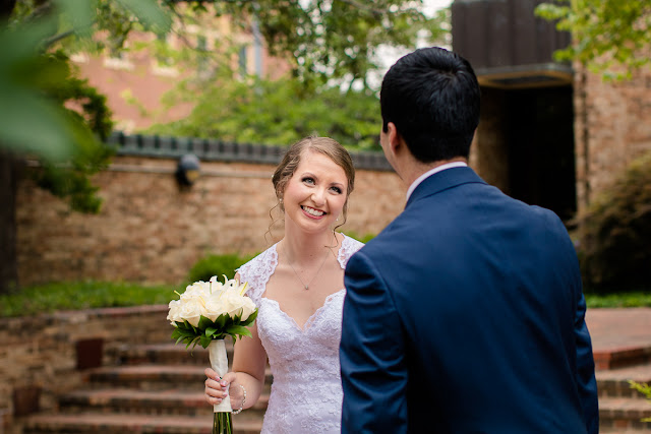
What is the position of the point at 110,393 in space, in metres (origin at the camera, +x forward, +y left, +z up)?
(7.72, 2.32, -1.91)

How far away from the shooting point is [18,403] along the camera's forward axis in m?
7.28

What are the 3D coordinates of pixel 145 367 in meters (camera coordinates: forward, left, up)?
(8.28, 2.07, -1.74)

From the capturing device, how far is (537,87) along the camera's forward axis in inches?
632

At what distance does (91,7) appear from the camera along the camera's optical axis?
1.22 feet

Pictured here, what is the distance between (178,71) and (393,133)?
66.2ft

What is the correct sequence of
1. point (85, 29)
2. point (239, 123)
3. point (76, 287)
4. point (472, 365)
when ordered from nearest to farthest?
point (85, 29) → point (472, 365) → point (76, 287) → point (239, 123)

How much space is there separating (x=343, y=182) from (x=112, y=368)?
635 cm

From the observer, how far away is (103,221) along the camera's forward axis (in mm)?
11680

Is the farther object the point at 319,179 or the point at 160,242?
the point at 160,242

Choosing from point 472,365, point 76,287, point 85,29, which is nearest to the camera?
point 85,29

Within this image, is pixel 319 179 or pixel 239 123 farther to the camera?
pixel 239 123

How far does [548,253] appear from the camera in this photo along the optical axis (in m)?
1.59

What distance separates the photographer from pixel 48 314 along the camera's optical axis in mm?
7887

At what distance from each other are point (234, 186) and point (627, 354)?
27.2 ft

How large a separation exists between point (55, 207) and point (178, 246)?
7.53ft

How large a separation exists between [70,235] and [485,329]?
1069cm

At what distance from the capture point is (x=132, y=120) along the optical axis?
81.3 ft

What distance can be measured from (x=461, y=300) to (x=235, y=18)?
8757 millimetres

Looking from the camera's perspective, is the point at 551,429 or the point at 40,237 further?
the point at 40,237

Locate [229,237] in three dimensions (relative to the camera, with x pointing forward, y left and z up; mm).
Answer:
(13297, 1783, -377)

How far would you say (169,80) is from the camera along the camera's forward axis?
21578 millimetres

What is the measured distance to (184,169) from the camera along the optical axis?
12.5 metres
